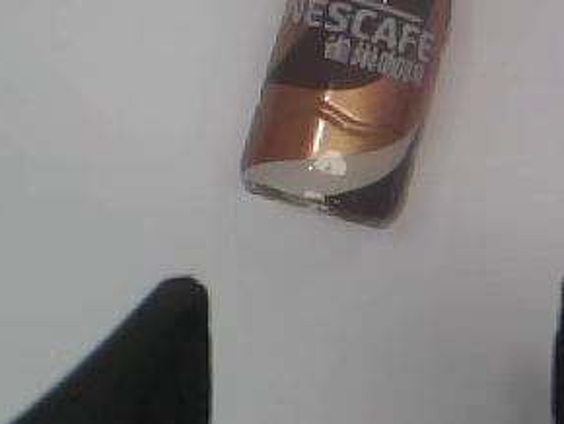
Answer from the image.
Operator: The spot at pixel (308,238): how much farther than the spot at pixel (162,388)? Use a full sentence.
Robot: Relative to the spot at pixel (162,388), the spot at pixel (308,238) is further back by 25.6 cm.
Operator: how far is the coffee bottle seen at (362,47) from the spot at pixel (504,286) in real life
Use a full sentence.
Robot: The 3D distance between the spot at pixel (504,286) and the coffee bottle seen at (362,47) comes to 10.9 cm.
Operator: how far away is the coffee bottle seen at (362,47) from the camera in this shot
Use a full sentence.
Robot: Measured from the camera, the coffee bottle seen at (362,47) is 29.6 cm away.
Operator: Compared with the spot at pixel (261,234), is the spot at pixel (263,150) farther from the camera?
Robot: no
Operator: Estimate depth: the spot at pixel (504,286). Use a full sentence.
Robot: The distance between the lens and the spot at pixel (504,286) is 34.7 cm.
Operator: The spot at pixel (82,314) — depth? Use a full sentence.
Robot: The spot at pixel (82,314) is at a depth of 37.1 cm.
